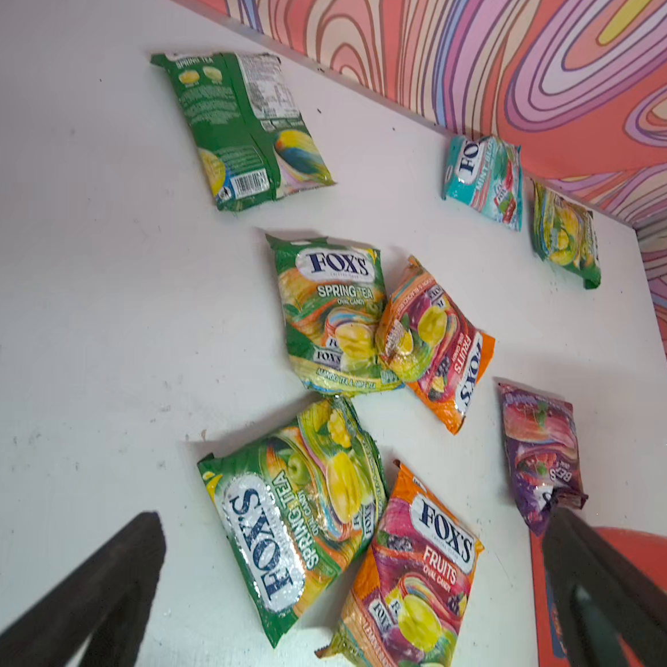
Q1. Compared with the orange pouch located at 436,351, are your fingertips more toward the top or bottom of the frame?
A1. bottom

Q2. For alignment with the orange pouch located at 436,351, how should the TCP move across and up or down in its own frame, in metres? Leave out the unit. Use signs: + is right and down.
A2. [+0.096, +0.117]

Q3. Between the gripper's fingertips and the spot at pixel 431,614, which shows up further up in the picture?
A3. the gripper's fingertips

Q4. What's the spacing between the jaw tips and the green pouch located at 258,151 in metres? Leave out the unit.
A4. 0.355

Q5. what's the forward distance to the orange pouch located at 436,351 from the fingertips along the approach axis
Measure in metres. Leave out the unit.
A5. 0.275

